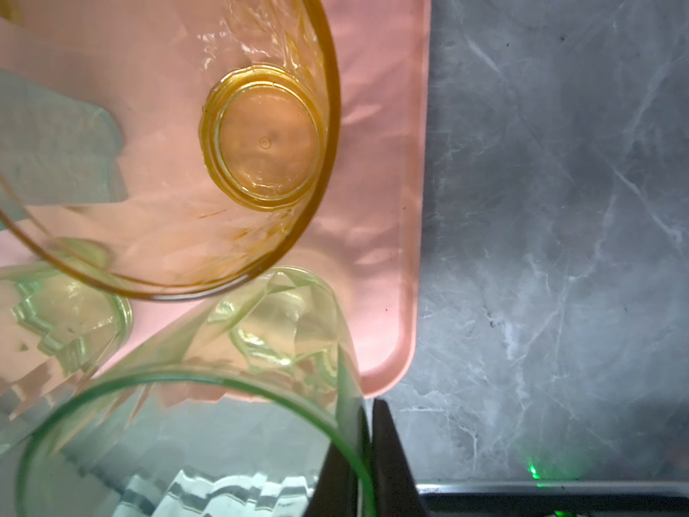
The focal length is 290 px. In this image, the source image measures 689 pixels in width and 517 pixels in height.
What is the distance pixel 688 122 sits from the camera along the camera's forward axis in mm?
138

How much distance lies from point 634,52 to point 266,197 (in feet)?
0.648

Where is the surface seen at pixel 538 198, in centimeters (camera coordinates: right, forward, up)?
(10.7, 15.2, 3.1)

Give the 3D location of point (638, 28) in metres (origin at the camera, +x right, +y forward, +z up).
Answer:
(0.144, 0.129, 0.106)

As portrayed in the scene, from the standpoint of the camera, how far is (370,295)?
167 mm

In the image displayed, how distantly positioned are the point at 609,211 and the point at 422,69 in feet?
0.416

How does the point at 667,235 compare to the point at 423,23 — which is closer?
the point at 423,23

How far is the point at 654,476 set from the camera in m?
0.192

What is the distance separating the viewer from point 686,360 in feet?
0.558

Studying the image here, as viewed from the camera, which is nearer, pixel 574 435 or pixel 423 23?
pixel 423 23

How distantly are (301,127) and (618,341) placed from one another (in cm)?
22.1

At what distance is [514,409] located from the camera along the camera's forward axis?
18.4 cm

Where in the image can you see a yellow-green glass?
[275,341]

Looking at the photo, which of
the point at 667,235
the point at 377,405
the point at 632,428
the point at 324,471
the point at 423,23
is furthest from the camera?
the point at 632,428

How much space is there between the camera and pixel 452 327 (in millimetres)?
172

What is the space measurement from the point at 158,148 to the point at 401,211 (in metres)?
0.130

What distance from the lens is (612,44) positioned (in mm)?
132

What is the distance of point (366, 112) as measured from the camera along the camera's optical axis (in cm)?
14.3

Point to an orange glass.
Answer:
(265, 143)
